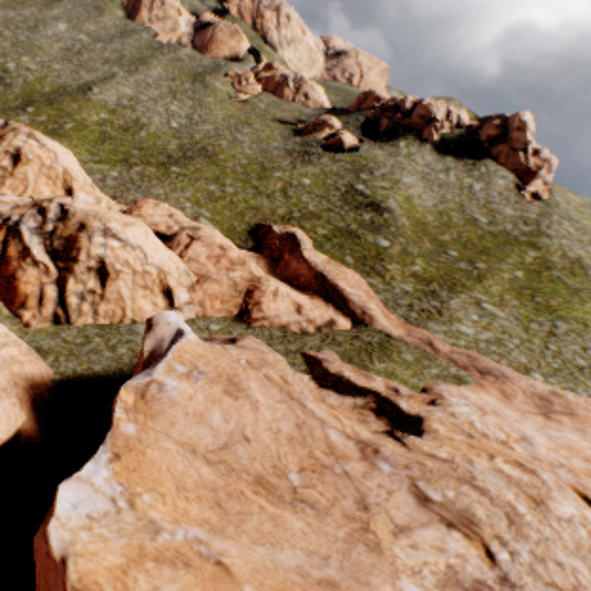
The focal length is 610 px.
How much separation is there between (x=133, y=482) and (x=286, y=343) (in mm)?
22819

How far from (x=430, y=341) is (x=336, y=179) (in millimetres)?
31507

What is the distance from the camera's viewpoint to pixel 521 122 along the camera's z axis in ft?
255

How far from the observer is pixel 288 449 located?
23.9m

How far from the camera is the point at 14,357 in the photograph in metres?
30.7

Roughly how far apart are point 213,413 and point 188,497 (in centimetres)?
524

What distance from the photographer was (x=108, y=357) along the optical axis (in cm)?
3501

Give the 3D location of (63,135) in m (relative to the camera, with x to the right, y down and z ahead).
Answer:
(-26.30, -18.15, 64.67)

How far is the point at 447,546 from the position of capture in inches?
822

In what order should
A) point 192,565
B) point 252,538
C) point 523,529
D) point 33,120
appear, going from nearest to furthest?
point 192,565
point 252,538
point 523,529
point 33,120

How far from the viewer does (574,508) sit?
2475 centimetres

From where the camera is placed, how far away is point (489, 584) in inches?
778

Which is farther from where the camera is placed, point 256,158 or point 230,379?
point 256,158

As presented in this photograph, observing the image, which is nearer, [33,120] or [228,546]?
[228,546]

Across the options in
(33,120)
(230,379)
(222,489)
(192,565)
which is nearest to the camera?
(192,565)

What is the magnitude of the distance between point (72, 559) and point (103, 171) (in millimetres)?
51099

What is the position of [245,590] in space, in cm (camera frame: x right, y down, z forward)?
(-132, 719, 1509)

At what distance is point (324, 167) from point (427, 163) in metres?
13.1

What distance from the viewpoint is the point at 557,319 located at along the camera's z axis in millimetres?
52155

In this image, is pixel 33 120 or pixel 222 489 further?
pixel 33 120

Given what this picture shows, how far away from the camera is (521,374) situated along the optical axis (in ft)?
143

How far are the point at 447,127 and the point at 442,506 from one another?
6702cm

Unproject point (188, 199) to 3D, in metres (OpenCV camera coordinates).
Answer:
(-10.63, -9.38, 57.90)
